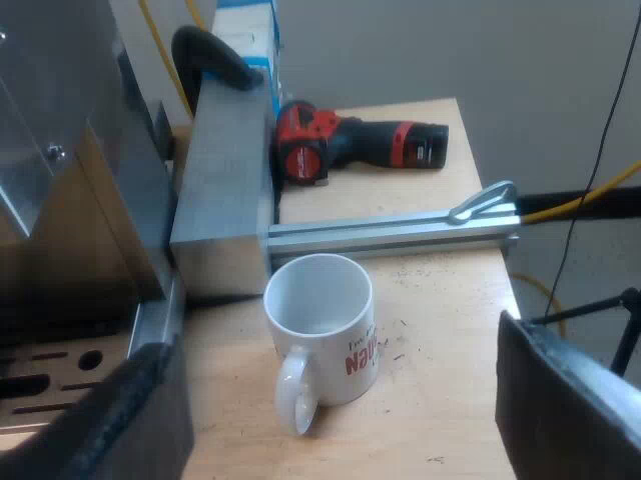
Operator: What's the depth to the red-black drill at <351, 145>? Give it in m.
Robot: 0.685
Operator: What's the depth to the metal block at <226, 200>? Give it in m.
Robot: 0.563
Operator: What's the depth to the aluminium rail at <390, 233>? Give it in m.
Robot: 0.573
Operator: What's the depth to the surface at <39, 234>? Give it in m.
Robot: 0.462
